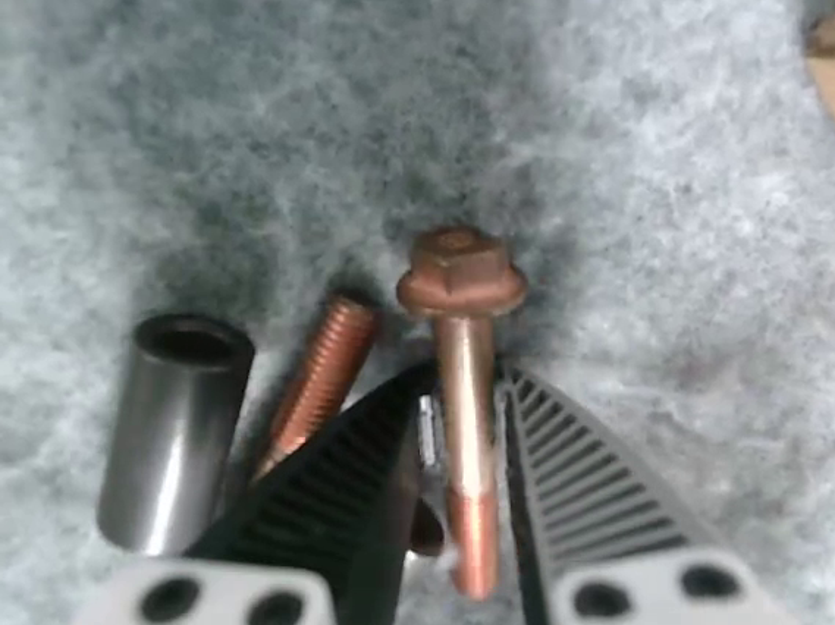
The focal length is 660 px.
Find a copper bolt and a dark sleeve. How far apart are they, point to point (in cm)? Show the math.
Copper bolt: at (462, 283), depth ≈ 9.9 cm
Dark sleeve: at (173, 427), depth ≈ 10.0 cm
Gap across the image ≈ 4.9 cm
Depth gap = 10.0 − 9.9 = 0.1 cm
Distance = √(gap across the image² + depth gap²) = √(4.9² + 0.1²) = 4.9 cm
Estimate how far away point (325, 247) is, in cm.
10.8
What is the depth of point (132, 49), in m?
0.095
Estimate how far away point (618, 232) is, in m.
0.115
